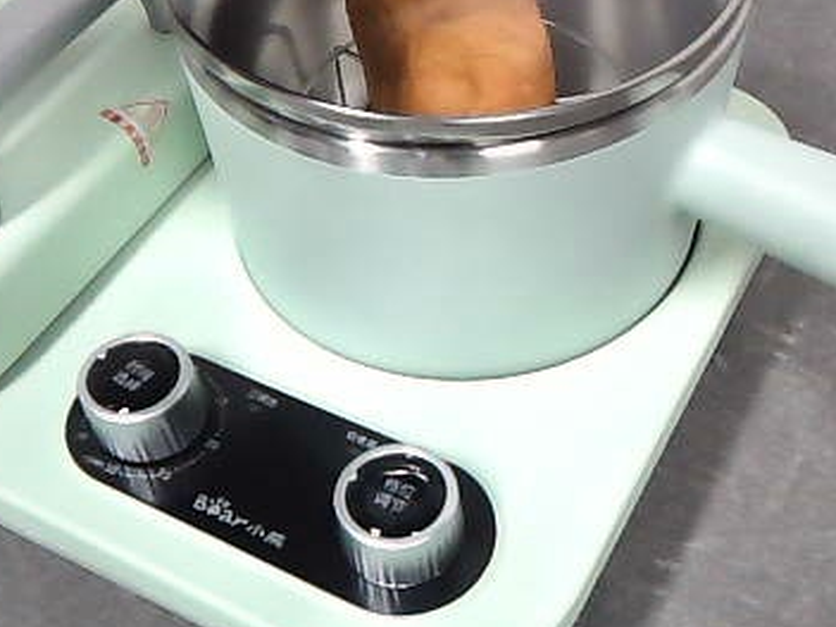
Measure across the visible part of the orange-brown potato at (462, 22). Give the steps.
Real size: about 5.5 cm
Opposite edges: (353, 22), (541, 22)
Size in the image = 541 - 353 = 188 px
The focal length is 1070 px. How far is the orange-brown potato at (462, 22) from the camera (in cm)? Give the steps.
Distance = focal length * real size / size in the image = 1070 * 5.5 / 188 = 31.3 cm
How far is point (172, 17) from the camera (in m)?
0.280
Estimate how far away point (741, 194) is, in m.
0.279
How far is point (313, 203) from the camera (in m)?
0.278
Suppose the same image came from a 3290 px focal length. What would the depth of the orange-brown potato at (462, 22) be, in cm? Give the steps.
Distance = focal length * real size / size in the image = 3290 * 5.5 / 188 = 96.2 cm
